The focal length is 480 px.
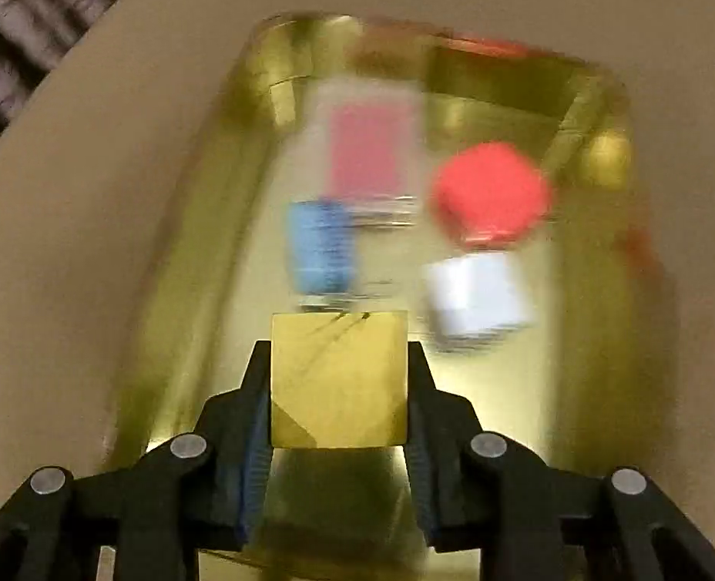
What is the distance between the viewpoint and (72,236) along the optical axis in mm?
228

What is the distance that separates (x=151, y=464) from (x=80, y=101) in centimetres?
28.3

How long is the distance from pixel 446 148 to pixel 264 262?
10.8 cm

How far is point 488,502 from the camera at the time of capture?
0.073m

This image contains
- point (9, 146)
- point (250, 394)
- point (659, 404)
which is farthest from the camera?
point (9, 146)

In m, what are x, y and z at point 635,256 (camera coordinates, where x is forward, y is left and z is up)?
(0.175, -0.116, 0.011)

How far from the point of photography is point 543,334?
0.207 metres

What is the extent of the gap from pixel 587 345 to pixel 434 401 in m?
0.135

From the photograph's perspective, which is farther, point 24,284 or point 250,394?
point 24,284

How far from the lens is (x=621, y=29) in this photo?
248mm

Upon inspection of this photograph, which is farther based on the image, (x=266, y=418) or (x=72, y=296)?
(x=72, y=296)

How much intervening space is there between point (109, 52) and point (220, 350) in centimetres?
23.7

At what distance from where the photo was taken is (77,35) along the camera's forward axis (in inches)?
23.53

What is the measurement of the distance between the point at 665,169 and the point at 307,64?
0.676ft

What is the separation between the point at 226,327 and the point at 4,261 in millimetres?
154

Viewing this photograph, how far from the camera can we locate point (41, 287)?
0.222 m

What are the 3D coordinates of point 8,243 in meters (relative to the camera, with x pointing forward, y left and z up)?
(0.231, 0.209, 0.022)

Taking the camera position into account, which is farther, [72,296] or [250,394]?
[72,296]

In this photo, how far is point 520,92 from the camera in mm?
224

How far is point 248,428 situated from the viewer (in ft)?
0.294

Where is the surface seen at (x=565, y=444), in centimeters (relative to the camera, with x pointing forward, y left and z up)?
(19.3, -9.3, -7.1)

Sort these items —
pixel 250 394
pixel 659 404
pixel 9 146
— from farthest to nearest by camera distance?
pixel 9 146
pixel 659 404
pixel 250 394

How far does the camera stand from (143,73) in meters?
0.268
